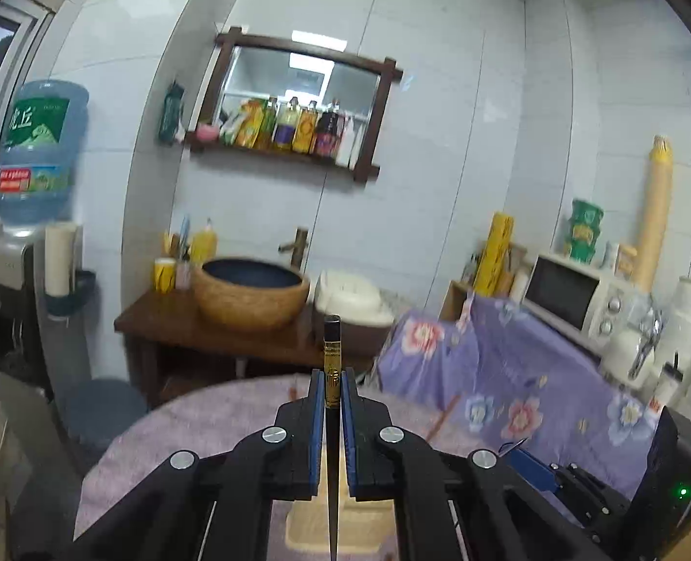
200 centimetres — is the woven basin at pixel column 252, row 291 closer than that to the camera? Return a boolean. true
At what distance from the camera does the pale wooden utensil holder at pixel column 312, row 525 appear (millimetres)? Roughly 250 millimetres.
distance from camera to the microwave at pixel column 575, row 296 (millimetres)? Depth: 788 millimetres.
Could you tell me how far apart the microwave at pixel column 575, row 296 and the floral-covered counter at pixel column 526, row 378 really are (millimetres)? About 330 millimetres.
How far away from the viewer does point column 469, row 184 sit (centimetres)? Roughly 127.3 centimetres.
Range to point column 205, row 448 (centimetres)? It's 39.7 centimetres away.
